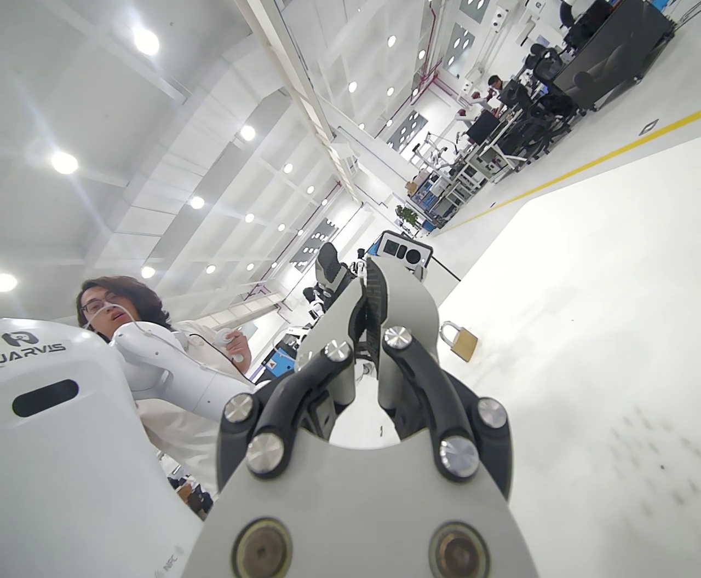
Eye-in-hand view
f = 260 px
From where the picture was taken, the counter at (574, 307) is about 28 cm away.
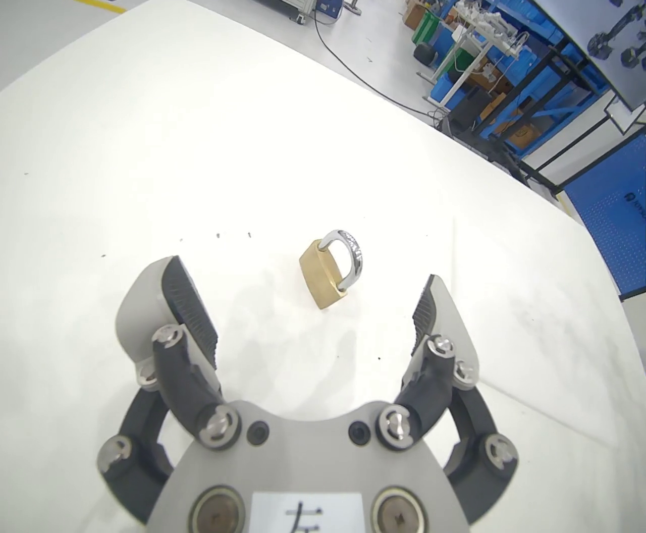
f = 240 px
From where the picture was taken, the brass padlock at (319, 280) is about 18 cm away.
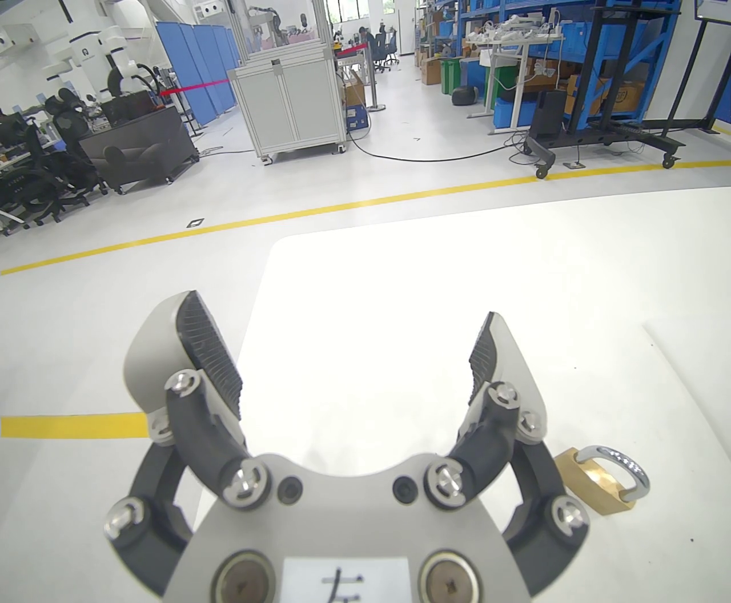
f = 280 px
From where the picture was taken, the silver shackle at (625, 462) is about 14 cm away.
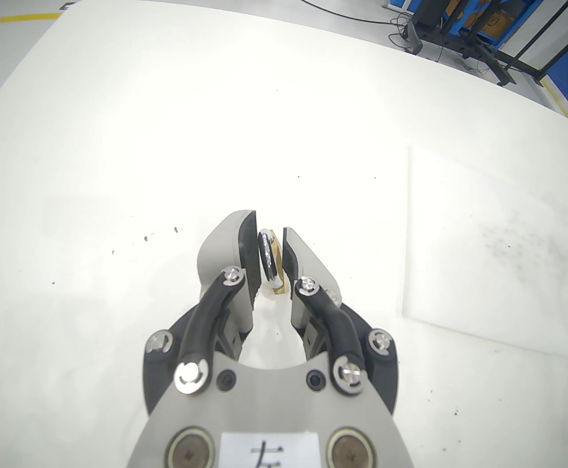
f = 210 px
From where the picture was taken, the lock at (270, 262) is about 12 cm away.
